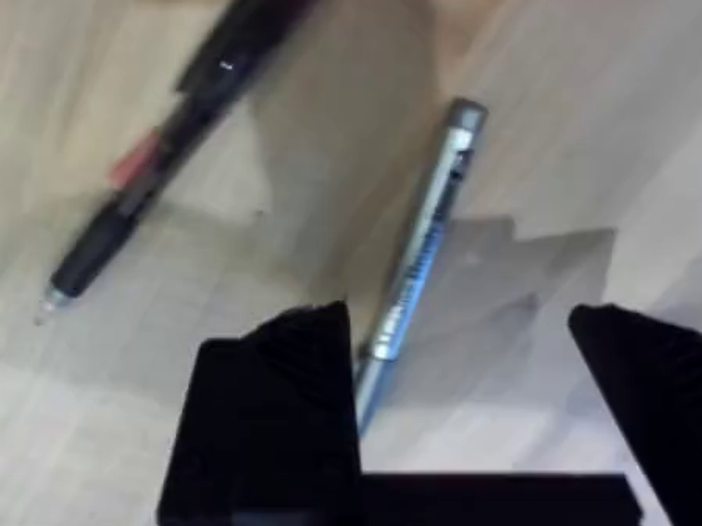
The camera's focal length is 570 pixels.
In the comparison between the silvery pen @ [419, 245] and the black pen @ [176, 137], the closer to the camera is the black pen.
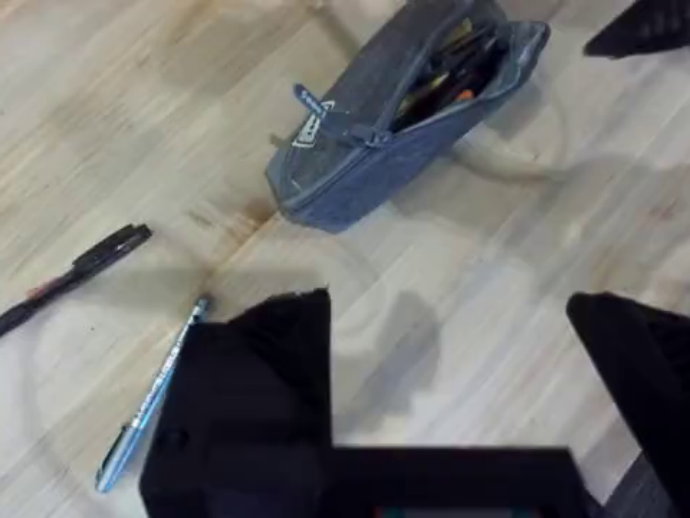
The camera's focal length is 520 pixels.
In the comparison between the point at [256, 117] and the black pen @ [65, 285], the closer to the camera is the black pen @ [65, 285].
